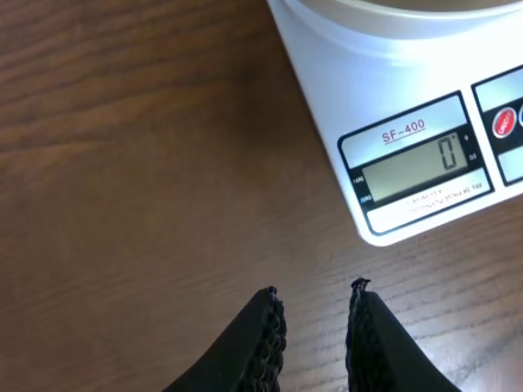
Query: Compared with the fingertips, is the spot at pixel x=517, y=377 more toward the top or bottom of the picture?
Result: Bottom.
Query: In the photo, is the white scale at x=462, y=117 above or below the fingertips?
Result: Above.
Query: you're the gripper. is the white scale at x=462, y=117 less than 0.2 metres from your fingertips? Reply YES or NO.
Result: YES.
